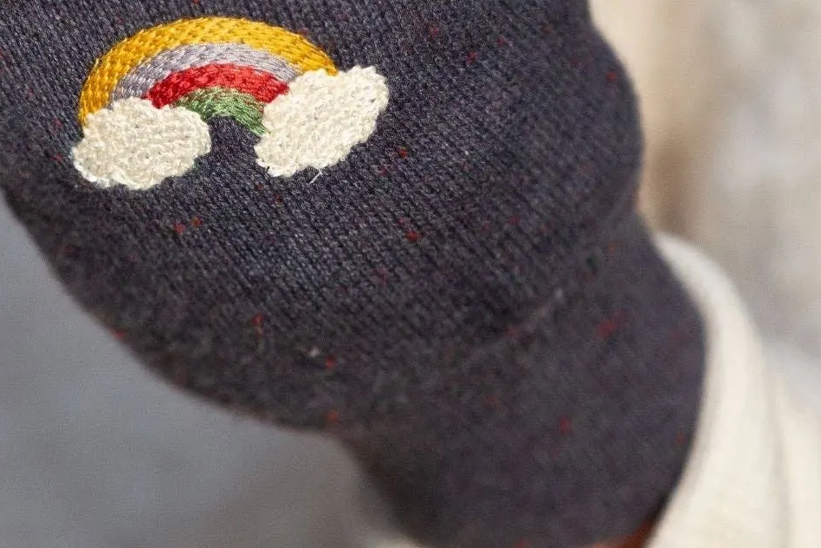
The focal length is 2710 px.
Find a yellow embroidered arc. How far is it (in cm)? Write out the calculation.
Position in the image: (189, 38)
Endpoints: (88, 73), (313, 42)
Size in the image = √((313 − 88)² + (73 − 42)²) = 227 px
Real size ≈ 4.2 cm
Depth = focal length × real size / size in the image = 2710 × 4.2 / 227 = 50.1 cm
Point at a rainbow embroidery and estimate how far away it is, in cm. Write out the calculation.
Position in the image: (218, 83)
Endpoints: (80, 111), (384, 90)
Size in the image = √((384 − 80)² + (111 − 90)²) = 305 px
Real size ≈ 5.6 cm
Depth = focal length × real size / size in the image = 2710 × 5.6 / 305 = 49.8 cm
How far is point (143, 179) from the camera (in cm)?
50.5
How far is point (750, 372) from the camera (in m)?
0.556
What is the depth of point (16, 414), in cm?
75.8
